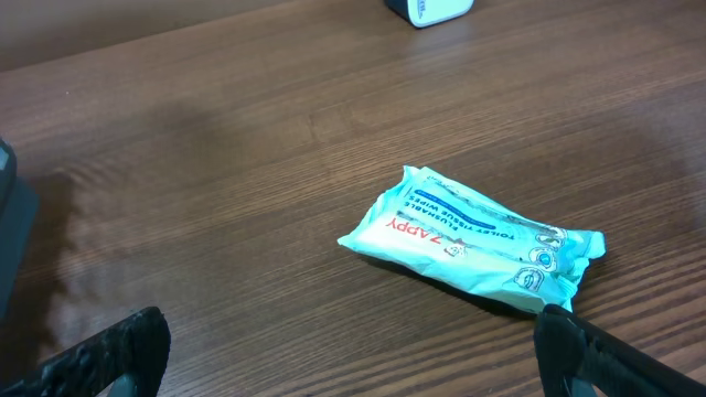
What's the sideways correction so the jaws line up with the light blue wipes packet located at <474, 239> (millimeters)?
right: 63 mm

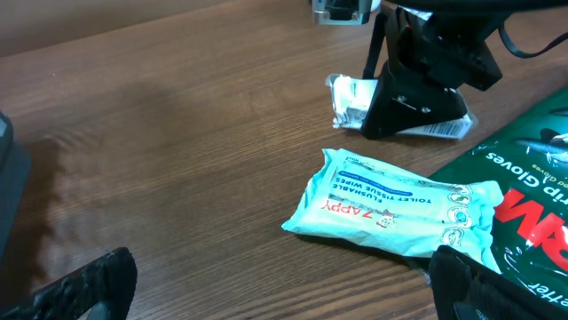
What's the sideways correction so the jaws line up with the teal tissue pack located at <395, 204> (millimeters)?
right: 70 mm

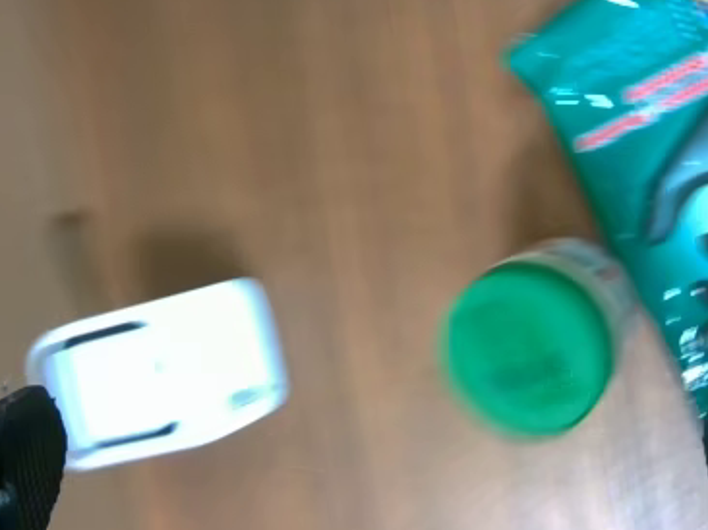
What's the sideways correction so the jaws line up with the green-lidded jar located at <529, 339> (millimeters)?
right: 52 mm

